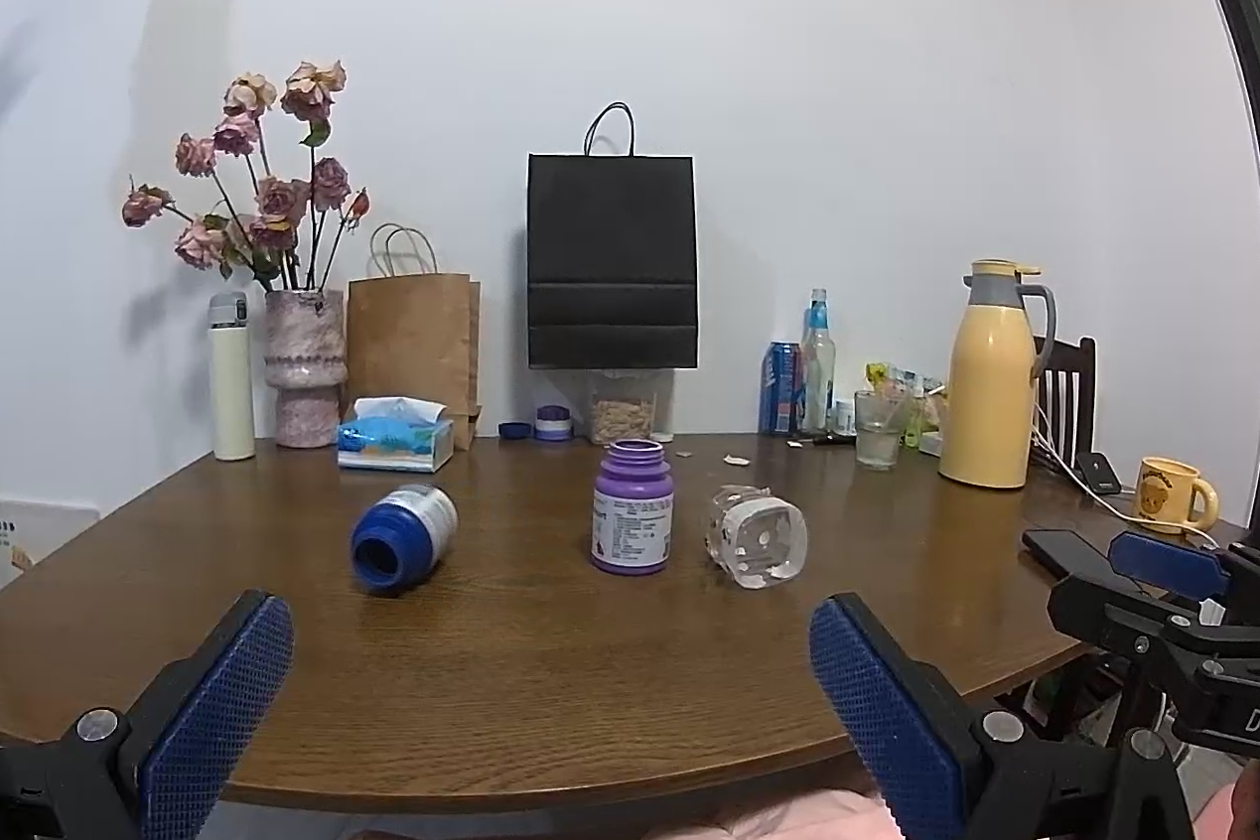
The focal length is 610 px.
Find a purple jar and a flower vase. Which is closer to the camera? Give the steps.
Purple jar: pixel (632, 495), depth ≈ 45.7 cm
Flower vase: pixel (307, 370), depth ≈ 85.2 cm
Comparison: 45.7 < 85.2
Closer to the camera: purple jar
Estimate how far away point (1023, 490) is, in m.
0.656
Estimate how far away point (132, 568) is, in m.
0.417
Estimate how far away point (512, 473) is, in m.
0.778
